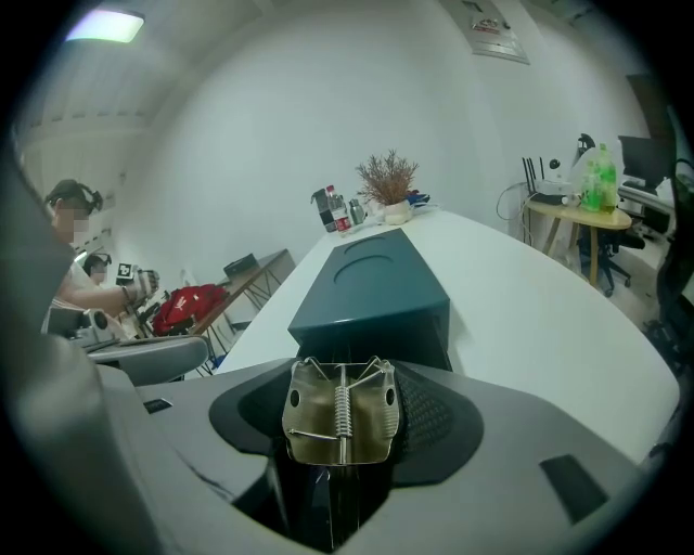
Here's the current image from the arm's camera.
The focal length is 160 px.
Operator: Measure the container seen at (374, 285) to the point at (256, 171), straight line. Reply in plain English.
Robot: Around 1395 mm.
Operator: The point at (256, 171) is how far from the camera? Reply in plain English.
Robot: Around 1054 mm.
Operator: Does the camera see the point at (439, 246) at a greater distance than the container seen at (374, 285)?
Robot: yes
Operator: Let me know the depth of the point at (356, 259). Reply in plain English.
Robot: Maybe 257 mm.
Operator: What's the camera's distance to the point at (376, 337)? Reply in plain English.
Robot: That's 142 mm.
